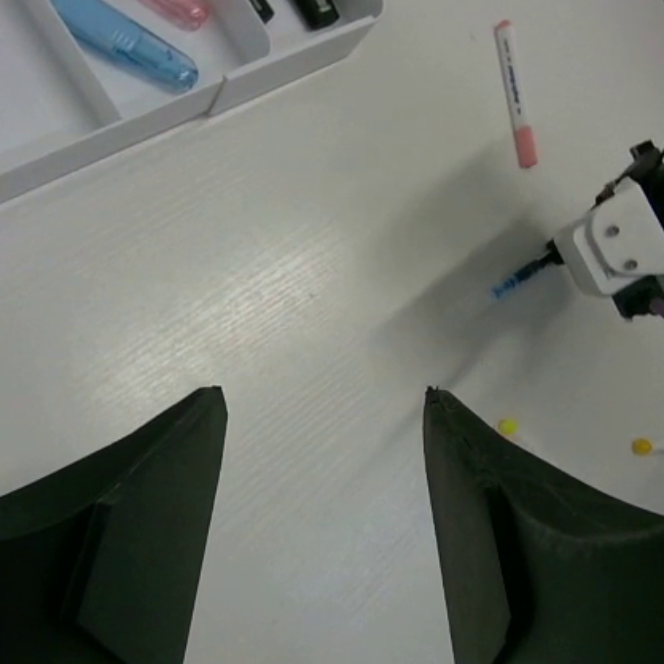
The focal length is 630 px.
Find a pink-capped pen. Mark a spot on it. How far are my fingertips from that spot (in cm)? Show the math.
Where the fingertips would meet: at (318, 403), depth: about 14.9 cm
Pink-capped pen: at (515, 94), depth: about 50.0 cm
Forward = object depth - fingertip depth = 50.0 - 14.9 = 35.1 cm
Right of the fingertips: about 14.2 cm
Down from the fingertips: about -20.4 cm
Total distance = sqrt(forward^2 + right^2 + down^2) = sqrt(35.1^2 + 14.2^2 + (-20.4)^2) = 43.0 cm
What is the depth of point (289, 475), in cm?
36.3
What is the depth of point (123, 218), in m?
0.346
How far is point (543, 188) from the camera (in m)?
0.501
